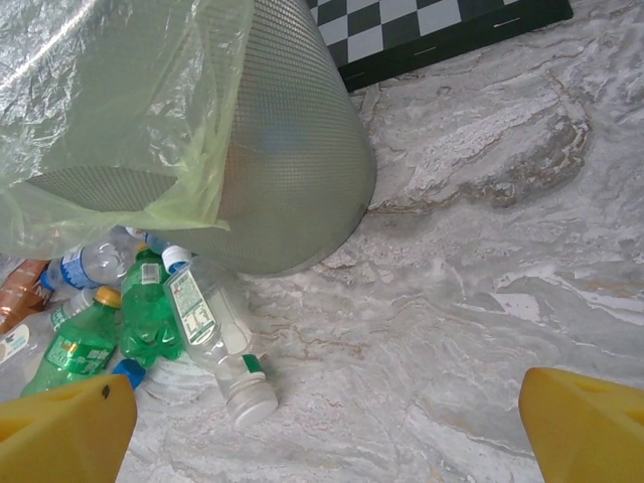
Input: Which border of the frame, left or right, lies furthest from the green bottle located at x=78, y=352?
Output: right
Input: Drawing a vertical line through the checkerboard card located at x=360, y=30, how many of the green bottle located at x=78, y=352 and the checkerboard card located at x=360, y=30 lie strictly to its right in the picture: none or one?
Output: none
Input: To keep clear of the checkerboard card located at x=360, y=30, which way should the gripper head, left or right, from the camera's view?
Output: left
